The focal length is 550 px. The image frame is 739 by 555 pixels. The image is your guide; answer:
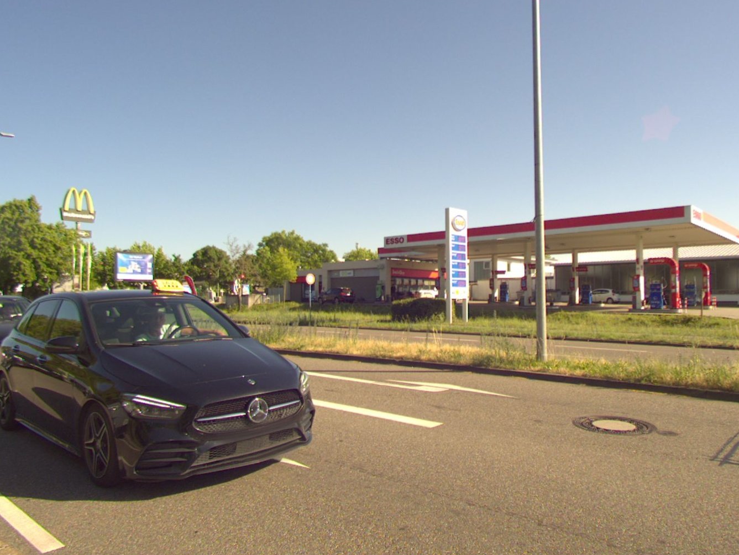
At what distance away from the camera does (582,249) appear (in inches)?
1823

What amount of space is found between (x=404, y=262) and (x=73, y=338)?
170ft

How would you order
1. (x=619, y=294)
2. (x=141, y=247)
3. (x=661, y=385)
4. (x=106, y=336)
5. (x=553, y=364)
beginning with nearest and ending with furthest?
(x=106, y=336)
(x=661, y=385)
(x=553, y=364)
(x=619, y=294)
(x=141, y=247)

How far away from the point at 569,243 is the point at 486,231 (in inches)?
312

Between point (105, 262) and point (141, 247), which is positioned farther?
point (105, 262)

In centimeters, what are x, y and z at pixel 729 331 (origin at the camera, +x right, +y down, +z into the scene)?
(1478, 216, 2209)

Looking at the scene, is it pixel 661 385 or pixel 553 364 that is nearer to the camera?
pixel 661 385

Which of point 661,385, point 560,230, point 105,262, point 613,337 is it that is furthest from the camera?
point 105,262

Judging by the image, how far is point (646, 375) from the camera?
805cm

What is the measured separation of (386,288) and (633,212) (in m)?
26.8

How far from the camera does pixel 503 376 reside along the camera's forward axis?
30.6ft

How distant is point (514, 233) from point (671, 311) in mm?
10904

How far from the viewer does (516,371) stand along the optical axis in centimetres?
923

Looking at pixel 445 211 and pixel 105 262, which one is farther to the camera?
pixel 105 262

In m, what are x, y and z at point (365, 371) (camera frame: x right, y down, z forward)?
(-0.08, 1.70, 10.33)

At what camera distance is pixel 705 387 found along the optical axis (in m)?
7.44

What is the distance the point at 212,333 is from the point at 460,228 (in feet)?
87.2

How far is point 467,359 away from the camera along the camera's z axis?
10.1 metres

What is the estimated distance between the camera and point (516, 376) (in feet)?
30.1

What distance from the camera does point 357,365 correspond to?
1106 centimetres

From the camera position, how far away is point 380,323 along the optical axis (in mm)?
33671

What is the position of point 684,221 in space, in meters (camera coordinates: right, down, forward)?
(17.65, -3.04, 30.33)

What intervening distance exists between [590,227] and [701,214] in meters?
6.15
